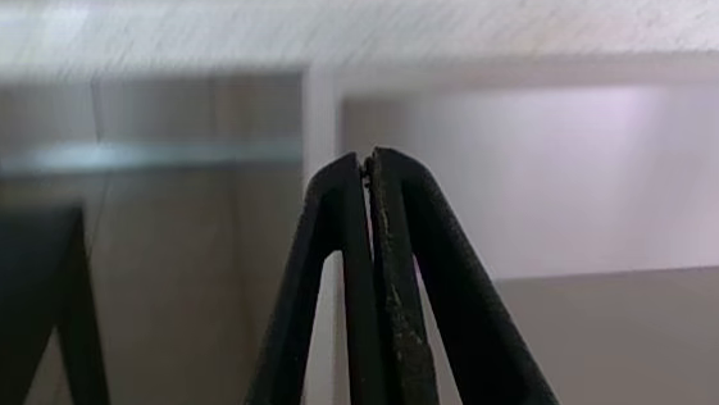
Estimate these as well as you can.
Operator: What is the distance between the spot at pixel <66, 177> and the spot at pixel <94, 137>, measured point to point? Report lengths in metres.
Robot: ~0.142 m
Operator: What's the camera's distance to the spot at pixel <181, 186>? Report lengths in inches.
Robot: ~90.7 in
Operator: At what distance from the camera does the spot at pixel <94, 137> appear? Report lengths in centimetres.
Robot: ~237.7 cm
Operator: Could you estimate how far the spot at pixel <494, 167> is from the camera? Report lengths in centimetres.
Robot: ~87.3 cm
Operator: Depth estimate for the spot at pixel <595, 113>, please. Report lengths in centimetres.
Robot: ~87.1 cm
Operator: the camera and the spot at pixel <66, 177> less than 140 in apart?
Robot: yes
